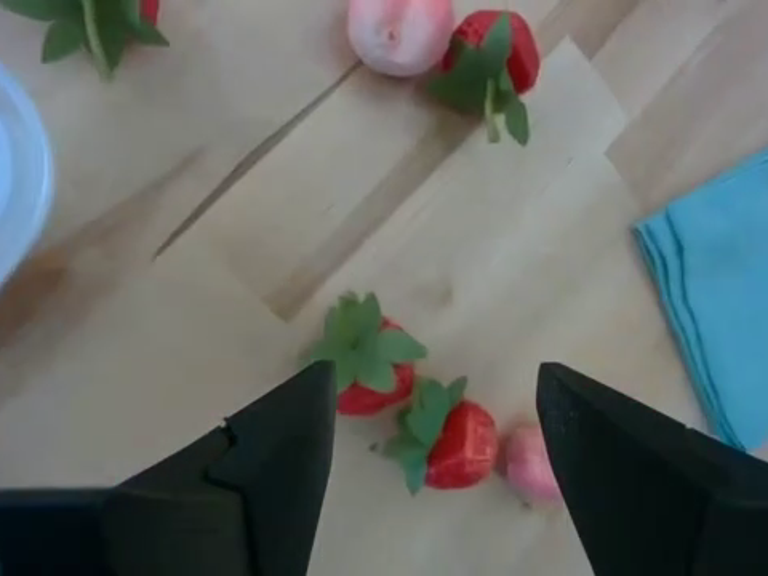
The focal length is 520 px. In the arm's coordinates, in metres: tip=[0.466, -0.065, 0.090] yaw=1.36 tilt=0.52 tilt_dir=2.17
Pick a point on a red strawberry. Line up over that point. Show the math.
Red strawberry: at (372, 349)
Where the gripper would land: (369, 361)
Gap right in the picture ≈ 0.001 m
Gap up in the picture ≈ 0.003 m
Picture right, in the arm's axes = (cos(yaw), sin(yaw)) = (cos(1.36), sin(1.36)) = (0.209, 0.978)
Picture up, in the arm's axes = (-sin(yaw), cos(yaw)) = (-0.978, 0.209)
Move = gap right × picture right + gap up × picture up = 0.001 × (0.209, 0.978) + 0.003 × (-0.978, 0.209) = (-0.003, 0.002) m
Goal = tip + move = (0.466, -0.065) + (-0.003, 0.002) = (0.463, -0.063) m
Length of the move = √((-0.003)² + 0.002²) = 0.004 m
Lined up before moving (within 0.02 m)? 0.004 < 0.02, so yes
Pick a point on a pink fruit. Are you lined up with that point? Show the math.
Pink fruit: at (399, 29)
Where the gripper would land: (369, 361)
Gap right in the picture ≈ 0.008 m
Gap up in the picture ≈ 0.100 m
Picture right, in the arm's axes = (cos(yaw), sin(yaw)) = (cos(1.36), sin(1.36)) = (0.209, 0.978)
Picture up, in the arm's axes = (-sin(yaw), cos(yaw)) = (-0.978, 0.209)
Move = gap right × picture right + gap up × picture up = 0.008 × (0.209, 0.978) + 0.100 × (-0.978, 0.209) = (-0.096, 0.029) m
Goal = tip + move = (0.466, -0.065) + (-0.096, 0.029) = (0.370, -0.036) m
Length of the move = √((-0.096)² + 0.029²) = 0.100 m
Lined up (within 0.02 m)? 0.100 ≥ 0.02, so no
